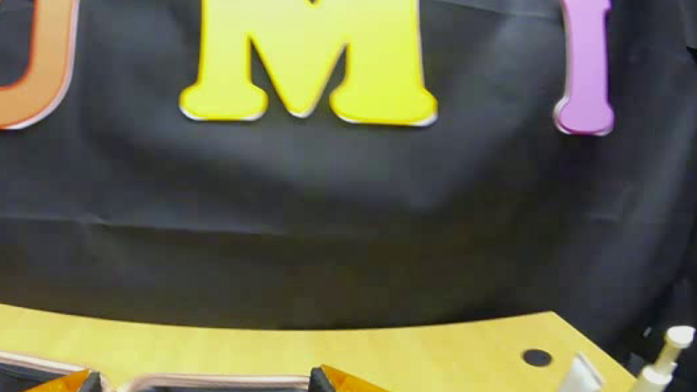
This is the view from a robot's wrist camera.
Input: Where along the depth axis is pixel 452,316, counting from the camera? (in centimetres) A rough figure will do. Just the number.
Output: 69
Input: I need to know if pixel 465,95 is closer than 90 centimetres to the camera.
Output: Yep
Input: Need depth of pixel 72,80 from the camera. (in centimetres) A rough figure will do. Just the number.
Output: 48
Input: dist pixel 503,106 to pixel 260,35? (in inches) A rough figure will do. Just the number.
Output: 15
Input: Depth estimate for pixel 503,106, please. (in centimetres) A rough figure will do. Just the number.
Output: 60
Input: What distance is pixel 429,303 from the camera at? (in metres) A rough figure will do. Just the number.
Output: 0.66
